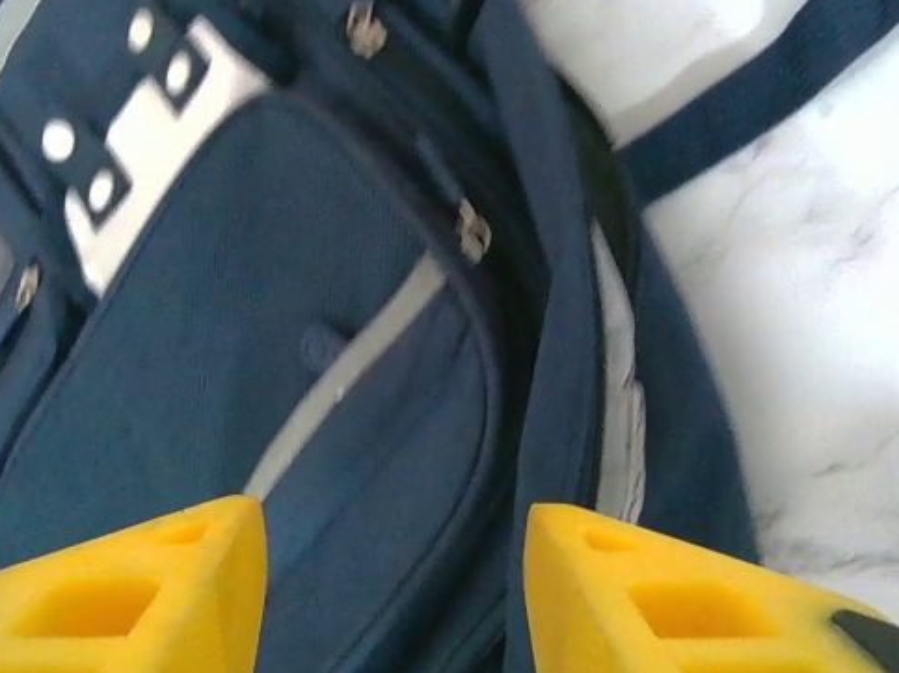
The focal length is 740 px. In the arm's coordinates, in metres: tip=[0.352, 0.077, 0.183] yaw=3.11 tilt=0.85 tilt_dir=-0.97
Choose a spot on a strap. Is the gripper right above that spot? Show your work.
Strap: at (858, 8)
Where the gripper would land: (631, 482)
Error right in the picture ~ 0.059 m
Error up in the picture ~ 0.136 m
Picture right, in the arm's axes = (cos(yaw), sin(yaw)) = (cos(3.11), sin(3.11)) = (-1.000, 0.032)
Picture up, in the arm's axes = (-sin(yaw), cos(yaw)) = (-0.032, -1.000)
Move = error right * picture right + error up * picture up = 0.059 * (-1.000, 0.032) + 0.136 * (-0.032, -1.000) = (-0.063, -0.134) m
Target = tip + move = (0.352, 0.077) + (-0.063, -0.134) = (0.289, -0.057) m
Length of the move = sqrt((-0.063)**2 + (-0.134)**2) = 0.148 m
Lined up (within 0.02 m)? 0.148 >= 0.02, so no
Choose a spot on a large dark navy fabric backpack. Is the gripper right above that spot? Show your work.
Large dark navy fabric backpack: at (270, 222)
Where the gripper would land: (631, 482)
Error right in the picture ~ -0.106 m
Error up in the picture ~ 0.077 m
Picture right, in the arm's axes = (cos(yaw), sin(yaw)) = (cos(3.11), sin(3.11)) = (-1.000, 0.032)
Picture up, in the arm's axes = (-sin(yaw), cos(yaw)) = (-0.032, -1.000)
Move = error right * picture right + error up * picture up = -0.106 * (-1.000, 0.032) + 0.077 * (-0.032, -1.000) = (0.104, -0.080) m
Target = tip + move = (0.352, 0.077) + (0.104, -0.080) = (0.456, -0.003) m
Length of the move = sqrt(0.104**2 + (-0.080)**2) = 0.131 m
Lined up (within 0.02 m)? 0.131 >= 0.02, so no
